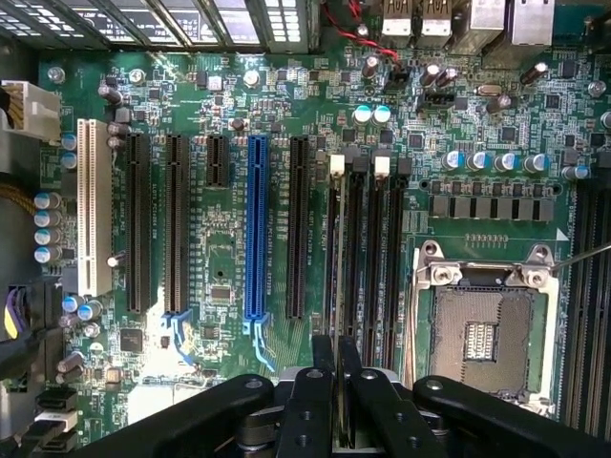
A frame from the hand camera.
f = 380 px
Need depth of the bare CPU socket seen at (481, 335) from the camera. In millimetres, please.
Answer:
192 millimetres.
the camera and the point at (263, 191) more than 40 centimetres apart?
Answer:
No.
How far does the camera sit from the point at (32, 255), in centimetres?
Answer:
19 centimetres.
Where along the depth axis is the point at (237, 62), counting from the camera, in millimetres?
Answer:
188 millimetres.
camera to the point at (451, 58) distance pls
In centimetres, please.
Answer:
18 centimetres.
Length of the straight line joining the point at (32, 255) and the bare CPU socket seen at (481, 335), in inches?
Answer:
9 inches.
